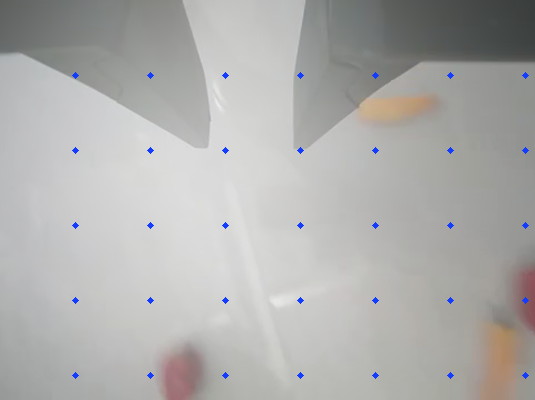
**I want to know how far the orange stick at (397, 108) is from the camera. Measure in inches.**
About 9.0 inches.

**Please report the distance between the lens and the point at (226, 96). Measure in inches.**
About 10.5 inches.

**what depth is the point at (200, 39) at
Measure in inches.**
About 11.0 inches.

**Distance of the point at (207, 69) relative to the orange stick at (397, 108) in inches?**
About 5.6 inches.

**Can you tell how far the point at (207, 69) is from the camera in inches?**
About 10.8 inches.

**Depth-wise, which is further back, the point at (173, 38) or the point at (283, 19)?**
The point at (283, 19).

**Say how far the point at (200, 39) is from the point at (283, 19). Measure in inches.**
About 2.6 inches.

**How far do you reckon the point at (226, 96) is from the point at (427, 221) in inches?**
About 6.5 inches.

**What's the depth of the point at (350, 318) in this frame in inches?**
About 9.1 inches.

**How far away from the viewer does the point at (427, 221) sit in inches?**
About 9.0 inches.

